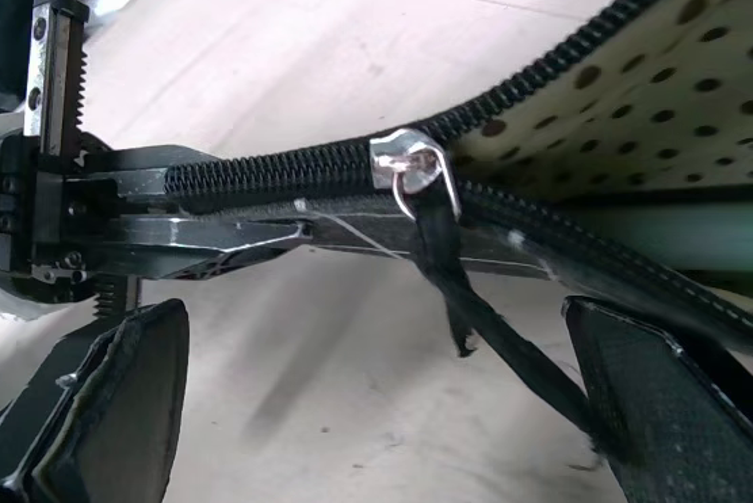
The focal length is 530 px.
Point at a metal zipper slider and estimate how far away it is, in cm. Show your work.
Location: (408, 160)
Edge pixels: (376, 188), (451, 169)
Size in pixels = √((451 - 376)² + (188 - 169)²) = 77 px
Physical size ≈ 1.1 cm
Depth = focal length × physical size / size in pixels = 530 × 1.1 / 77 = 7.6 cm
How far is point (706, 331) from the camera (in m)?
0.068
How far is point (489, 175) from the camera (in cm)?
8.0
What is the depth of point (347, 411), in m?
0.167
